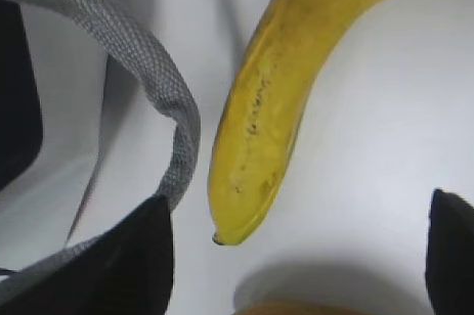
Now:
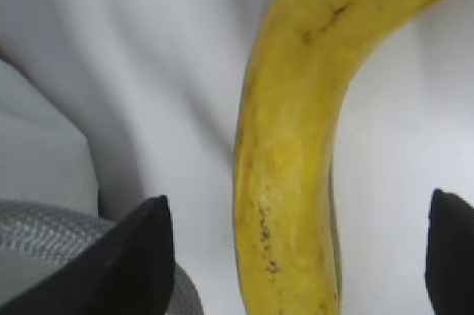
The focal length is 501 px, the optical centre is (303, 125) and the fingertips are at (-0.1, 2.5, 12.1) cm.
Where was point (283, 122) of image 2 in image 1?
[307, 20]
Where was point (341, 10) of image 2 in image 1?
out of view
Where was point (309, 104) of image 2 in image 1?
[332, 14]
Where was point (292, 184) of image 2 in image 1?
[293, 70]
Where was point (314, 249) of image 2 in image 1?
[288, 127]
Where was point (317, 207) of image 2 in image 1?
[303, 96]
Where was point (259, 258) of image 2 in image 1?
[245, 118]
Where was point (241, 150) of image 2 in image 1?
[266, 29]
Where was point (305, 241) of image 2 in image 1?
[284, 119]
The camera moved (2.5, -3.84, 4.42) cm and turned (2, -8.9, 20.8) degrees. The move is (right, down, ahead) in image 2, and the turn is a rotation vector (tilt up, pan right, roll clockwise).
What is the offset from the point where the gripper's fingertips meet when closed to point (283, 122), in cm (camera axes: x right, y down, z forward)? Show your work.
Same point in image 1: (307, 20)
Lens distortion: small
Corrected for the turn = (307, 20) rotated by (-2, 8.9, -20.8) degrees = (349, 28)
Disparity in y = 28 - 122 = -94 px
Pixels from centre = 28 - 125 = -97 px
Depth = (focal length * move down - pixels from centre * move ahead) / disparity = (501 * (-3.84) - (-97) * 4.42) / (-94) = (-1923.84 - (-428.74)) / (-94) = -1495.1 / (-94) = 15.9 cm
Right of the camera = (x - centre x) * depth / focal length = (283 - 303) * 15.9 / 501 = -0.6 cm
Down from the camera = (y - centre y) * depth / focal length = (122 - 125) * 15.9 / 501 = -0.1 cm
Offset = (right, down, depth) - fingertips = (-0.6, -0.1, 15.9) - (-0.1, 2.5, 12.1) = (-0.5, -2.6, 3.8) cm
Between the fingers? no
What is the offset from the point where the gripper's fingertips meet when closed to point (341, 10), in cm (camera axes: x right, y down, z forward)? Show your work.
Same point in image 1: out of view, so can't triangulate
Depth by eye: about 14.6 cm
Right of the camera = (x - centre x) * depth / focal length = (341 - 303) * 14.6 / 501 = 1.1 cm
Down from the camera = (y - centre y) * depth / focal length = (10 - 125) * 14.6 / 501 = -3.4 cm
Offset = (right, down, depth) - fingertips = (1.1, -3.4, 14.6) - (-0.1, 2.5, 12.1) = (1.2, -5.9, 2.5) cm
Between the fingers? no
